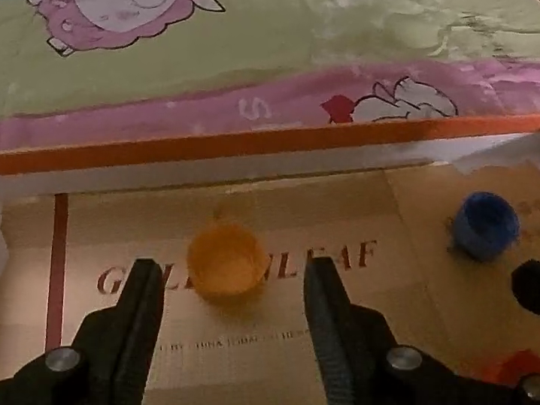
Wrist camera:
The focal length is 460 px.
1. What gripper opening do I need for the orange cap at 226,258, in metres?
0.031 m
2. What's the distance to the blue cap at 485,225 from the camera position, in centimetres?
18.1 cm
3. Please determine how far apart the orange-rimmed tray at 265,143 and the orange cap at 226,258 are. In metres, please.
0.049 m
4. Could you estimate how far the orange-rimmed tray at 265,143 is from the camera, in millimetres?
186 mm
